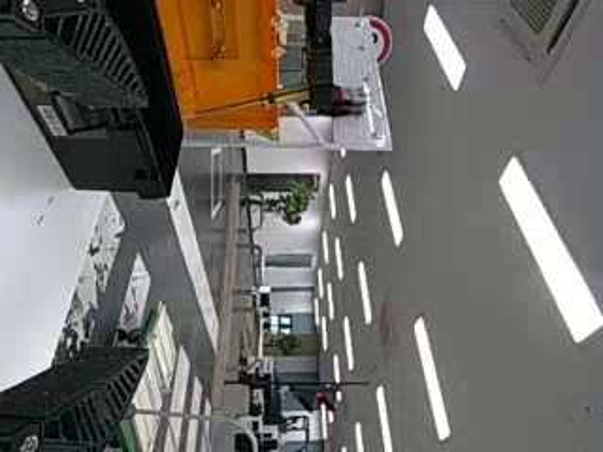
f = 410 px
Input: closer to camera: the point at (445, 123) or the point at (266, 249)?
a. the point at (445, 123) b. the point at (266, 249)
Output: a. the point at (445, 123)
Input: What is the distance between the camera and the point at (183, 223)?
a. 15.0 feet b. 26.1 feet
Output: a. 15.0 feet
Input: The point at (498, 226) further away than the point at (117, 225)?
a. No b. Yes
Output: b. Yes
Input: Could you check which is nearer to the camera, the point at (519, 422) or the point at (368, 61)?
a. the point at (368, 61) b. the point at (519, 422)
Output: a. the point at (368, 61)
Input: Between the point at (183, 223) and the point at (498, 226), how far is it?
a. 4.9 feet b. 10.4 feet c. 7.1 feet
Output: b. 10.4 feet
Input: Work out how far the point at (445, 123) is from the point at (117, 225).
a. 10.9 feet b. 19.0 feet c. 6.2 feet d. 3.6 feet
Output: a. 10.9 feet
